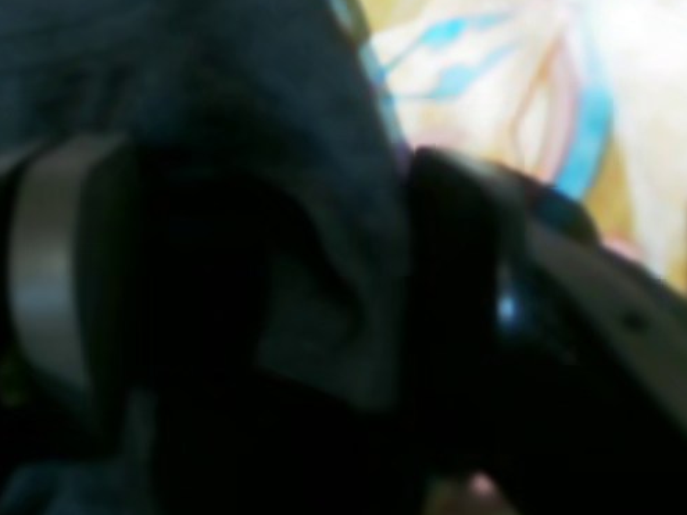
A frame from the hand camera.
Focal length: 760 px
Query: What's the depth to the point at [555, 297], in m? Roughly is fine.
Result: 0.08 meters or so.
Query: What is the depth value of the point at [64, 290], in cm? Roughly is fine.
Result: Estimated at 8 centimeters.
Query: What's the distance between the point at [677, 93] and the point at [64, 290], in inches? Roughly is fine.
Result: It comes to 3 inches.
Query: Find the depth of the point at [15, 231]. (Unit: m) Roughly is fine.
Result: About 0.08 meters from the camera.
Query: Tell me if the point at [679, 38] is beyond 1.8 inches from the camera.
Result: Yes
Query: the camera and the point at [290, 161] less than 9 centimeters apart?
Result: No
